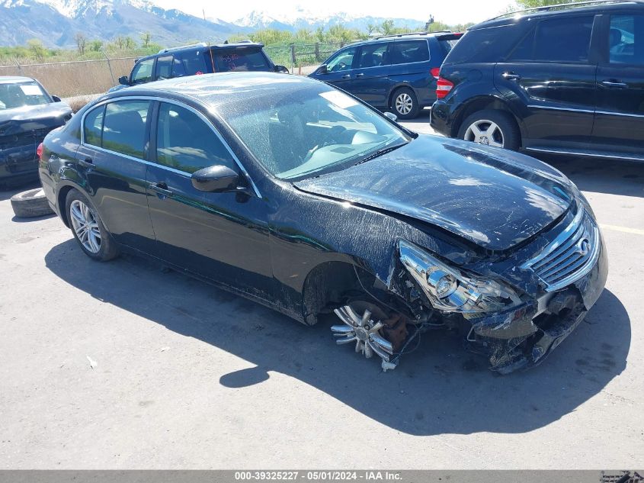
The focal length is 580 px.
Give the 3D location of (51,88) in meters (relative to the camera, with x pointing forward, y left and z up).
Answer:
(24.08, 11.29, 6.39)

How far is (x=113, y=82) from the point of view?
83.3 ft

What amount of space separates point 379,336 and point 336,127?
5.97ft

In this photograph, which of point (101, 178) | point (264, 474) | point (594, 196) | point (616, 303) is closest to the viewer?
point (264, 474)

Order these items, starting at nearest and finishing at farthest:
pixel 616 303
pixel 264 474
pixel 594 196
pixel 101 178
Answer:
pixel 264 474 < pixel 616 303 < pixel 101 178 < pixel 594 196

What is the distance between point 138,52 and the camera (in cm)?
4844

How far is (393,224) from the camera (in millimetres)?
3336

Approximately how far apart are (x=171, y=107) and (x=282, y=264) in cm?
169

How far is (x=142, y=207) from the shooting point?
15.7ft

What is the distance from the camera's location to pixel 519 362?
3.31m

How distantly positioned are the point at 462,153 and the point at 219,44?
8.92 metres

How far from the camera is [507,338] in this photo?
125 inches

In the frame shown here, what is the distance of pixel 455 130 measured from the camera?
7684 mm

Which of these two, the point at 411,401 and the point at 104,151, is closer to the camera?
the point at 411,401

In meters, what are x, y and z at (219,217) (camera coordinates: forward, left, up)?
(4.15, 0.74, 0.17)

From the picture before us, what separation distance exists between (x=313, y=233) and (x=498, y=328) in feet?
4.02

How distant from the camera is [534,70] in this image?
271 inches

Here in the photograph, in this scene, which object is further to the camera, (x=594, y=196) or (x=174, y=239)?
(x=594, y=196)

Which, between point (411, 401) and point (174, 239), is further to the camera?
point (174, 239)

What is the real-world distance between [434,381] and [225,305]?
6.30 ft

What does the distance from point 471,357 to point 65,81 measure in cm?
2482

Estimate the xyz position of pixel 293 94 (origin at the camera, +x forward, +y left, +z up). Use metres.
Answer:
(4.75, 0.23, 1.21)

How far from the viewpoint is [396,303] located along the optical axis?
11.6ft
